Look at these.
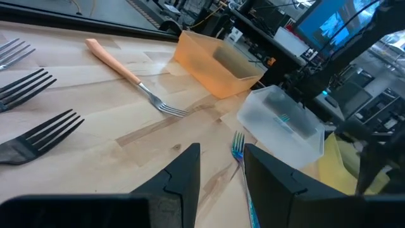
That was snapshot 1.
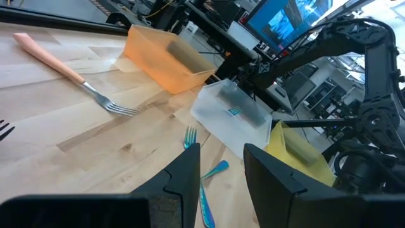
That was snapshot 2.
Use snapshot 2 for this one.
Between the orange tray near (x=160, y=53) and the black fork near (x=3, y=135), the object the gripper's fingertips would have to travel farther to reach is the orange tray.
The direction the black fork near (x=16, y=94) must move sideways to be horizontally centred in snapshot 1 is right.
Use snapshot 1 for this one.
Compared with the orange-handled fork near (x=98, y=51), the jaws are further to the right in the image.
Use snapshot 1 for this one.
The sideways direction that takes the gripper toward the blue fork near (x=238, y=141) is right.
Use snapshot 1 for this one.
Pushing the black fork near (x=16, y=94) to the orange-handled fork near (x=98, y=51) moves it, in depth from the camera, farther
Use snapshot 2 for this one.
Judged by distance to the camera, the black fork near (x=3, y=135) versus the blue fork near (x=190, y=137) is closer.
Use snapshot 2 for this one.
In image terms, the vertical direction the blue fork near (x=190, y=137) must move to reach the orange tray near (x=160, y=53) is up.
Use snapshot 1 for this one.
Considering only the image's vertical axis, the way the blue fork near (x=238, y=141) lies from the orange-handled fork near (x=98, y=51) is down.
